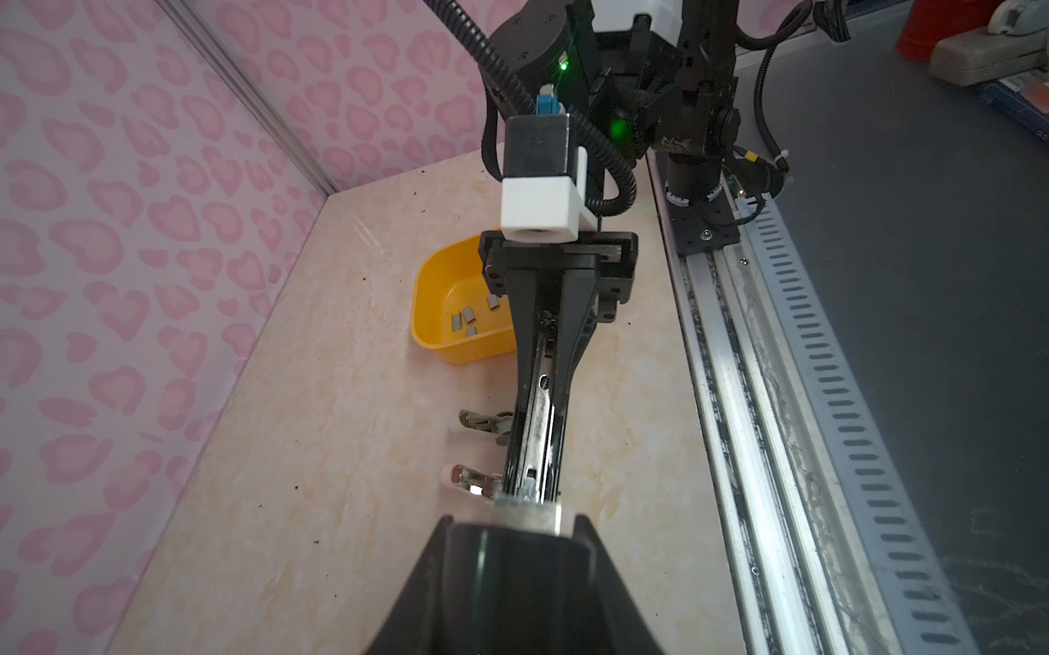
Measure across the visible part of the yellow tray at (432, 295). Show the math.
True span ~ 16.7 cm
Edges: (443, 247), (469, 362)
Span in the image = sqrt((469 - 443)**2 + (362 - 247)**2) = 118 px
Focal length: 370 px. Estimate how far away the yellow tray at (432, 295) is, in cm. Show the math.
Distance from the camera = focal length * true span / span in the image = 370 * 16.7 / 118 = 52.4 cm
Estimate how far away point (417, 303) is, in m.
0.489
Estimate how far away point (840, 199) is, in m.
0.421
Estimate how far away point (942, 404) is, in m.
0.298
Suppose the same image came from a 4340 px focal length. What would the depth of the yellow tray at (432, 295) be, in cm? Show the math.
Distance from the camera = focal length * true span / span in the image = 4340 * 16.7 / 118 = 614.2 cm
